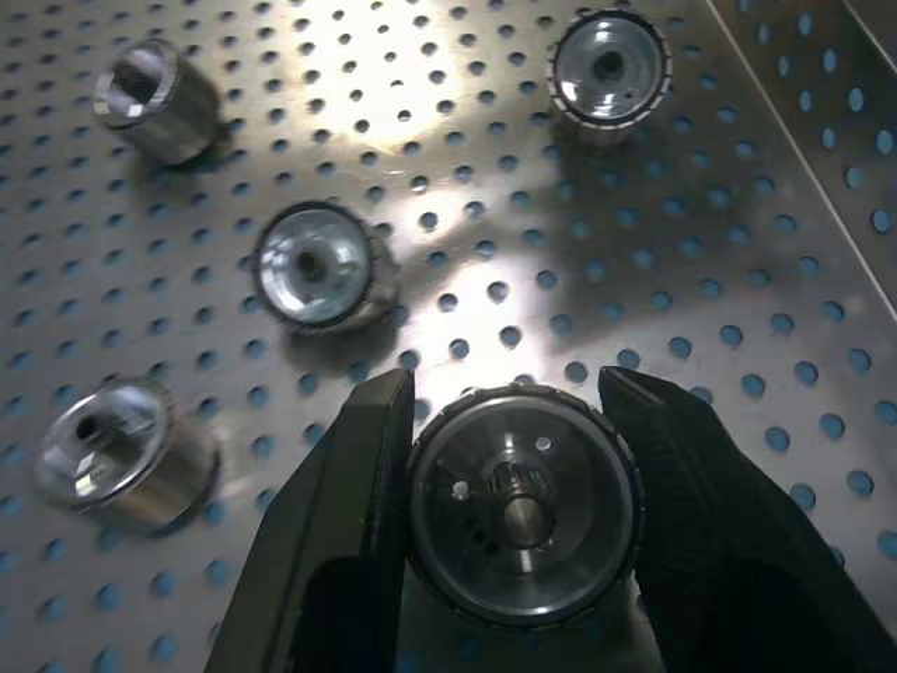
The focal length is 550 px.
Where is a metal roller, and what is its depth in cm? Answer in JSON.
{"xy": [122, 463], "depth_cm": 12.8}
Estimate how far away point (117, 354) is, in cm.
16.5
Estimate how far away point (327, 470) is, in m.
0.075
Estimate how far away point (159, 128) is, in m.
0.175
